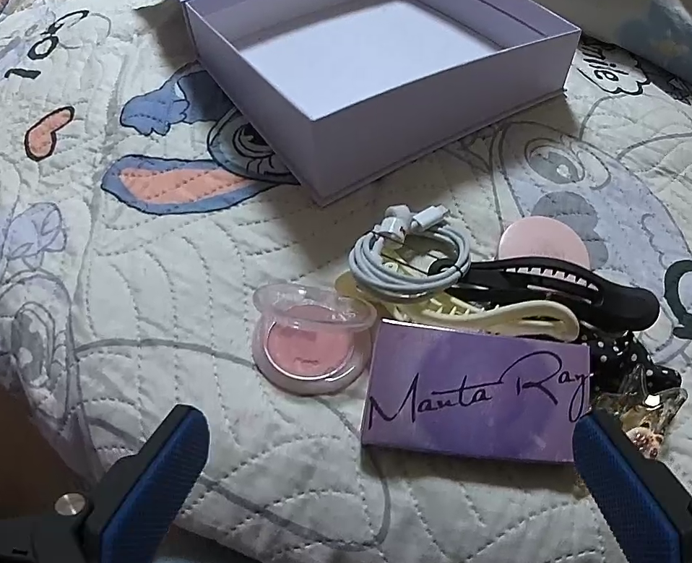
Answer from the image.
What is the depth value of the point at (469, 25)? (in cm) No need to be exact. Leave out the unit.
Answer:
34
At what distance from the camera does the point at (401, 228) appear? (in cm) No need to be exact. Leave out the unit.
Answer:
21
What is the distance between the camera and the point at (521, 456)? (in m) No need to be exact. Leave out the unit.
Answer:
0.15
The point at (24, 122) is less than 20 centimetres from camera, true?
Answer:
Nope
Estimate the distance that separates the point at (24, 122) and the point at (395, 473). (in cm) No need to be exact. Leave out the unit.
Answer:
42
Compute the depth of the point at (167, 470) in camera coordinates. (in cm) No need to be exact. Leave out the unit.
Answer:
9
